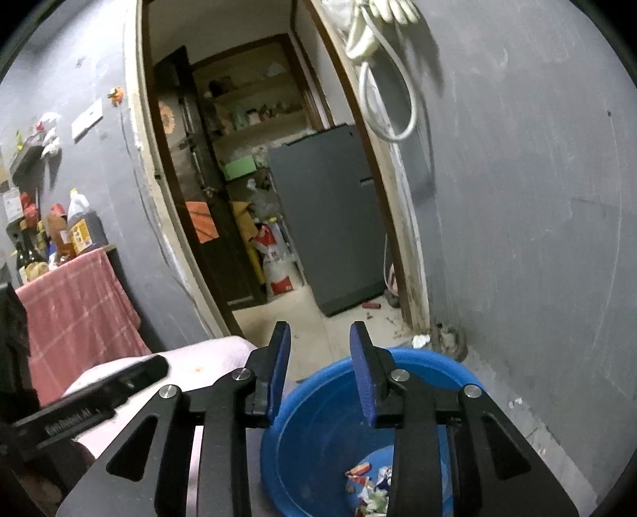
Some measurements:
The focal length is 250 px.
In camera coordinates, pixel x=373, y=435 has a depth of 0.38 m.
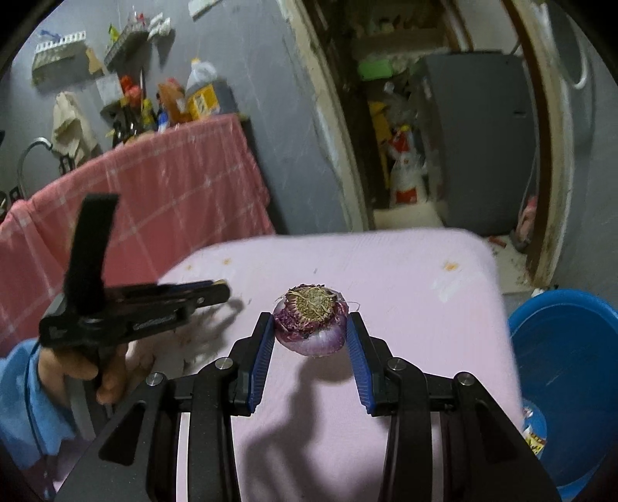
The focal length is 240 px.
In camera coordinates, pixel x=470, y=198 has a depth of 0.83 m.
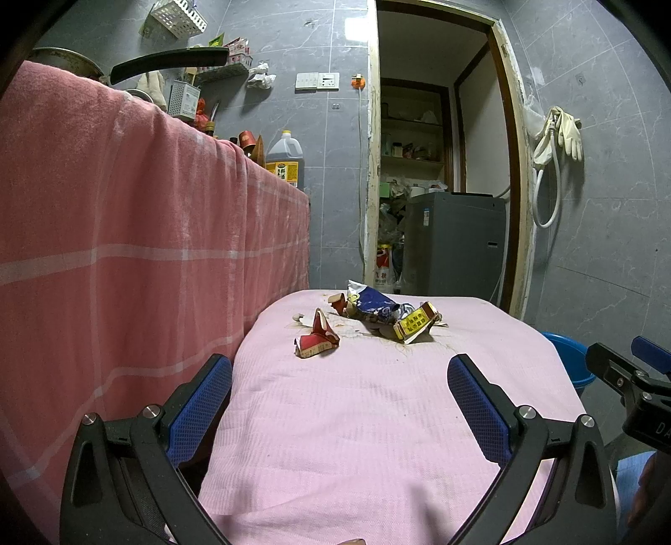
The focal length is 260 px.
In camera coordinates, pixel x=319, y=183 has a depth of 0.88 m.
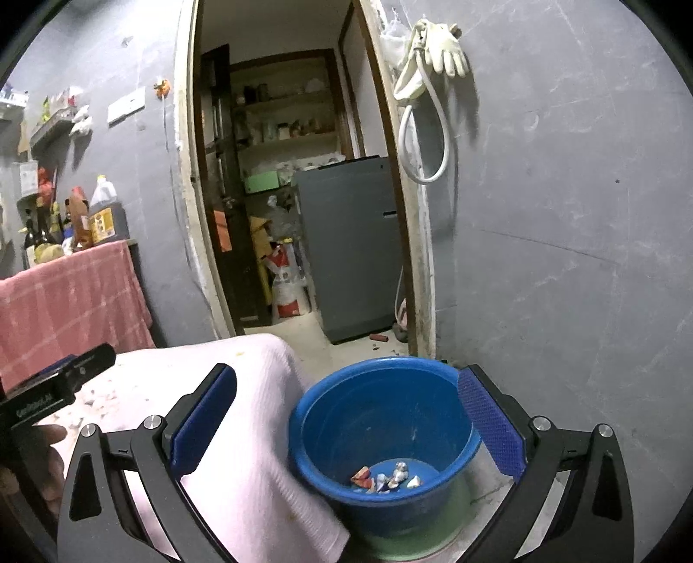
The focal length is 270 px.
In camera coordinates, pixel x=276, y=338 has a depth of 0.42 m.
